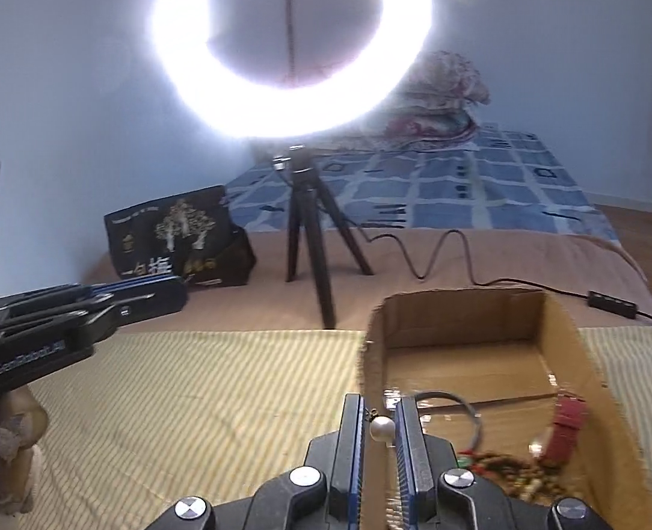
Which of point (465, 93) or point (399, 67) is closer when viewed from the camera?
point (399, 67)

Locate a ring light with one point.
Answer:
[293, 32]

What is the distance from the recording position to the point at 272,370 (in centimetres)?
36.3

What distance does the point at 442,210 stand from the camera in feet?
2.21

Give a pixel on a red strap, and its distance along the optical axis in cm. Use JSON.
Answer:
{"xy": [566, 426], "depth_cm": 18.4}

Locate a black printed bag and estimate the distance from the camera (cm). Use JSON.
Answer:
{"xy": [172, 239], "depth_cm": 51.0}

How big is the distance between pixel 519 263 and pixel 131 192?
2.672 ft

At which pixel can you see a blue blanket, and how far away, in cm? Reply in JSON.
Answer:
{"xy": [461, 179], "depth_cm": 83.0}

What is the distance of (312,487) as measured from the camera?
6.8 centimetres

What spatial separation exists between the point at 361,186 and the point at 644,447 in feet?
2.51

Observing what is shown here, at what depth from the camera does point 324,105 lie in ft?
1.12

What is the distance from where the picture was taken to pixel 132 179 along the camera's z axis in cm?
78.1

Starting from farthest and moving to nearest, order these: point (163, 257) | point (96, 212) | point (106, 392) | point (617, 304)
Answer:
point (96, 212), point (163, 257), point (106, 392), point (617, 304)

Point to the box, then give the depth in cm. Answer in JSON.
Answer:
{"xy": [569, 329], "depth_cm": 25.6}

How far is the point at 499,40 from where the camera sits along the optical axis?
3.924 feet

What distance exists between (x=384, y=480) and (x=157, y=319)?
39.1 centimetres

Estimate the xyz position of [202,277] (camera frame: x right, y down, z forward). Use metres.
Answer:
(-0.180, 0.014, 0.520)

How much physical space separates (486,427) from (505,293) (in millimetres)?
125

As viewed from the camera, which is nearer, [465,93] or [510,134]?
[465,93]

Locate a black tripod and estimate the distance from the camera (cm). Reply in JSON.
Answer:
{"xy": [311, 245], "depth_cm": 41.0}

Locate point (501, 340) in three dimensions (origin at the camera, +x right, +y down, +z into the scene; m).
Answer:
(0.172, 0.072, 0.329)

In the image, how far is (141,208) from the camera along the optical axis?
1.683ft

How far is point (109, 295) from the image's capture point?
15.8 centimetres
